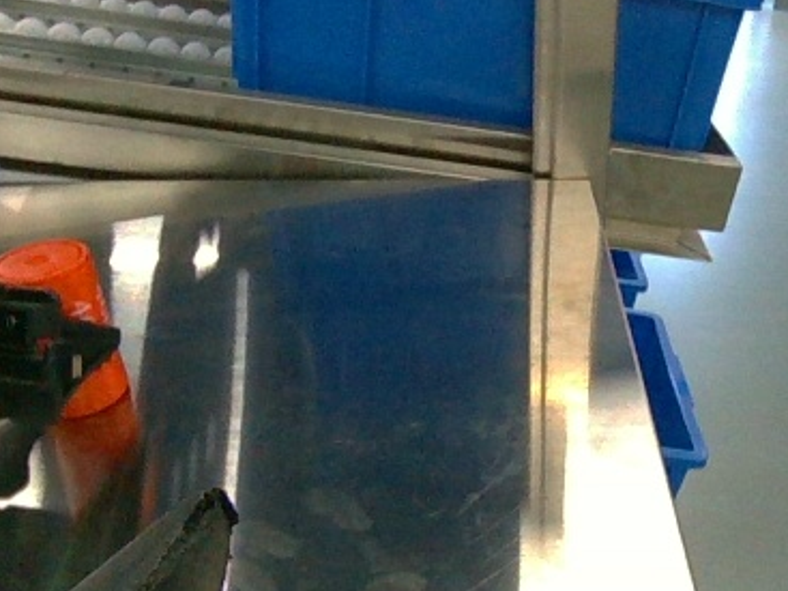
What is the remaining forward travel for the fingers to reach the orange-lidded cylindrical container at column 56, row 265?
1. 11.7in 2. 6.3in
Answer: 1
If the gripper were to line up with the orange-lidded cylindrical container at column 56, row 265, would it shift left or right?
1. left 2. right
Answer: 1
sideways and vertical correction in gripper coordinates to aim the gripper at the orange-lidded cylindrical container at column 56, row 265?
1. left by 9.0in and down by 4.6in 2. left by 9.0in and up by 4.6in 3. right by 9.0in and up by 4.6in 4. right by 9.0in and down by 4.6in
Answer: 1
